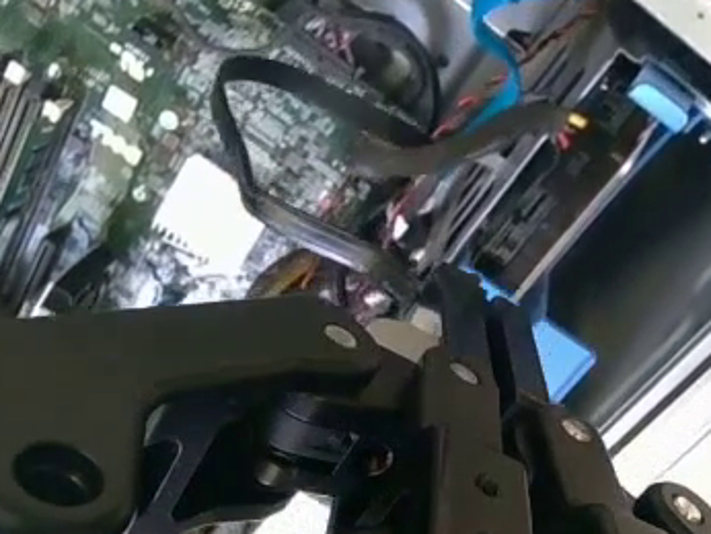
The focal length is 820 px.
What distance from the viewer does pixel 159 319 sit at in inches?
3.98

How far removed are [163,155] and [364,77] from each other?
0.102 meters

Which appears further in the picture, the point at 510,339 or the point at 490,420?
the point at 510,339

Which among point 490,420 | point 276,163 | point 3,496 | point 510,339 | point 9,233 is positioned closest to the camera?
point 3,496

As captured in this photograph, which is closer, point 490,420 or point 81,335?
point 81,335

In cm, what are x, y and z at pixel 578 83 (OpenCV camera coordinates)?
(6.3, -5.1, 22.8)

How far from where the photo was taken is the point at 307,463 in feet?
0.366

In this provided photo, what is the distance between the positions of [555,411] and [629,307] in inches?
6.56

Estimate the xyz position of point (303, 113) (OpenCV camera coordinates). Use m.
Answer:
(-0.022, -0.066, 0.369)

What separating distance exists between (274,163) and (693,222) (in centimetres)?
18.8

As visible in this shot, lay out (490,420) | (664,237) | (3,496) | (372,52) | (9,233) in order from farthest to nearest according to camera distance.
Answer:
(9,233) → (372,52) → (664,237) → (490,420) → (3,496)

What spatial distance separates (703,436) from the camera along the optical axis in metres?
0.412

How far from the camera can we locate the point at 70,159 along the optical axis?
15.92 inches

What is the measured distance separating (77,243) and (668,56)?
307mm

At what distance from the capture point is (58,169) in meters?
0.407

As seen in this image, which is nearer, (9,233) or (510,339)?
(510,339)

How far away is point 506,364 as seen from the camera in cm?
14.2

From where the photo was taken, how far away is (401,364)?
0.419ft

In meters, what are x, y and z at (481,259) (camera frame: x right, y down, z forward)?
(0.037, -0.002, 0.235)

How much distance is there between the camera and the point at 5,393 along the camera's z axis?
3.12 inches

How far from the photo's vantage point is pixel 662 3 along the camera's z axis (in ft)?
0.598

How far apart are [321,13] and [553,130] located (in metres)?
0.162

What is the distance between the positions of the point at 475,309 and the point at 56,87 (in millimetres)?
294
